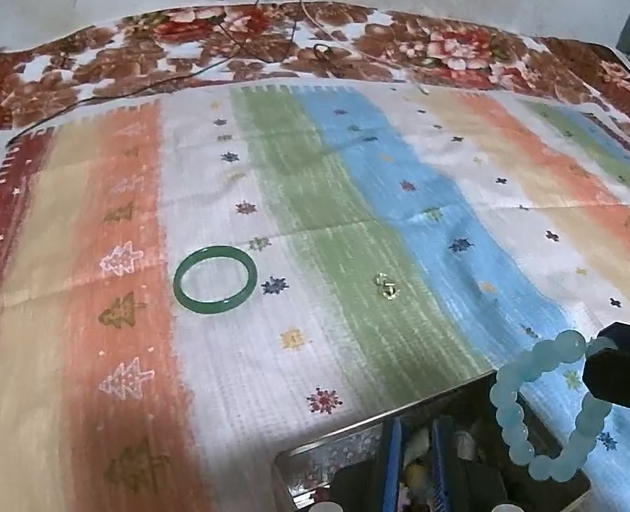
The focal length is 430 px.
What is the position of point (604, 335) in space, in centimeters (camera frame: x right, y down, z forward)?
(9.3, 2.4, 11.5)

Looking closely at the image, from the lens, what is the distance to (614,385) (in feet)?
0.342

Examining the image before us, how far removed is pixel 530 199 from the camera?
0.515 metres

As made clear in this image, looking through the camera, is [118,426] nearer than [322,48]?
Yes

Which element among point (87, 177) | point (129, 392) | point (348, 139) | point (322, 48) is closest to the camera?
point (129, 392)

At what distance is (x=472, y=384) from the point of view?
0.217 meters

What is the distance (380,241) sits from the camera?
0.417 m

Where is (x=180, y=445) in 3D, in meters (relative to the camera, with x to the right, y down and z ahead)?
(-0.089, 0.112, 0.242)

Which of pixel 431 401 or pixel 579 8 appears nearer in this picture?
pixel 431 401

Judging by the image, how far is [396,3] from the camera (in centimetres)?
104.5

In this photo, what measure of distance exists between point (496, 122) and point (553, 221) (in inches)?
12.43

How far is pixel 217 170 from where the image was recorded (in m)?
0.501

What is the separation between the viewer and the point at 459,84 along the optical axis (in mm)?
872

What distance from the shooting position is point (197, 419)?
0.849ft

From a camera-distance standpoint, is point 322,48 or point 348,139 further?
point 322,48

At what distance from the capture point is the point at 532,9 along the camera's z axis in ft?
3.566

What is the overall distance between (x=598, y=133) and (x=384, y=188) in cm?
67.9

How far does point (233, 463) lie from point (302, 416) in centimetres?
5.7

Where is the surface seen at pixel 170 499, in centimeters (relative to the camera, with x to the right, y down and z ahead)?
(-9.2, 13.4, 21.3)

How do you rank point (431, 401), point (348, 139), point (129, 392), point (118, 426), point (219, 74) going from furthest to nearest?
point (219, 74)
point (348, 139)
point (129, 392)
point (118, 426)
point (431, 401)

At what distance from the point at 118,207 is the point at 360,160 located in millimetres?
295

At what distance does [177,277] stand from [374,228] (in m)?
0.198

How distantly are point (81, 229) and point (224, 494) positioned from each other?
31.5cm
